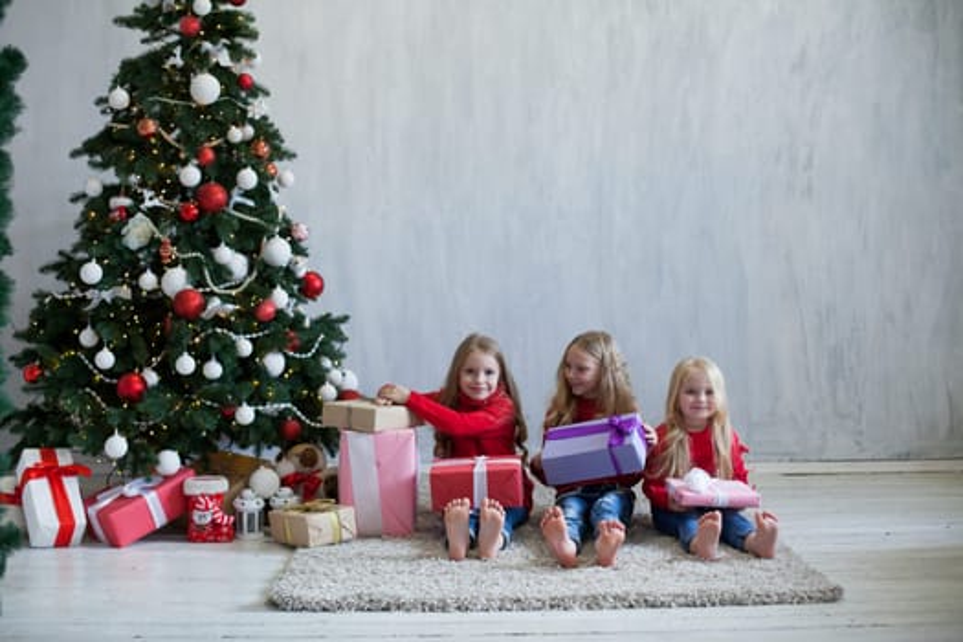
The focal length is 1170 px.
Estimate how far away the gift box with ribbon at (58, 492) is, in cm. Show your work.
Edge pixels: (53, 448), (53, 547)
Physical size ~ 28.0 cm
Size in the image = 547 - 448 = 99 px
Depth = focal length * physical size / size in the image = 1170 * 28.0 / 99 = 330.9 cm
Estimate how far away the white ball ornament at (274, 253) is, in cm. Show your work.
Edge pixels: (276, 235), (276, 267)
Physical size ~ 9.5 cm
Size in the image = 267 - 235 = 32 px
Depth = focal length * physical size / size in the image = 1170 * 9.5 / 32 = 347.3 cm
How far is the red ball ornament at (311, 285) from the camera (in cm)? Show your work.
Edge pixels: (312, 270), (312, 299)
Physical size ~ 9.2 cm
Size in the image = 299 - 270 = 29 px
Depth = focal length * physical size / size in the image = 1170 * 9.2 / 29 = 371.2 cm
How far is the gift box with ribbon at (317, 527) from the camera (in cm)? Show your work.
Edge pixels: (270, 531), (355, 518)
Physical size ~ 24.1 cm
Size in the image = sqrt((355 - 270)**2 + (531 - 518)**2) = 86 px
Depth = focal length * physical size / size in the image = 1170 * 24.1 / 86 = 327.9 cm
